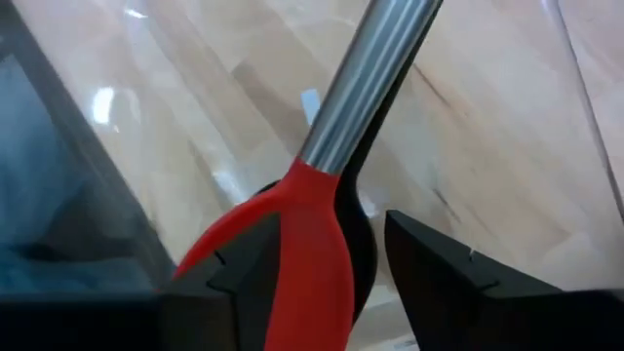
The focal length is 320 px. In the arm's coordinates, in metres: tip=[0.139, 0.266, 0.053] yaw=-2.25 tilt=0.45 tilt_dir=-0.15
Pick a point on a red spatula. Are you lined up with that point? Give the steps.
Red spatula: pixel (313, 300)
Spot straight below the gripper: (343, 229)
Error right in the picture ≈ -0.011 m
Error up in the picture ≈ -0.025 m
Picture right, in the arm's axes = (cos(yaw), sin(yaw)) = (cos(-2.25), sin(-2.25)) = (-0.628, -0.778)
Picture up, in the arm's axes = (-sin(yaw), cos(yaw)) = (0.778, -0.628)
Move = error right · picture right + error up · picture up = -0.011 · (-0.628, -0.778) + (-0.025) · (0.778, -0.628) = (-0.013, 0.024) m
Target = tip + move = (0.139, 0.266) + (-0.013, 0.024) = (0.126, 0.290) m
Distance to move = √((-0.013)² + 0.024²) = 0.027 m
Lined up (within 0.02 m)? 0.027 ≥ 0.02, so no
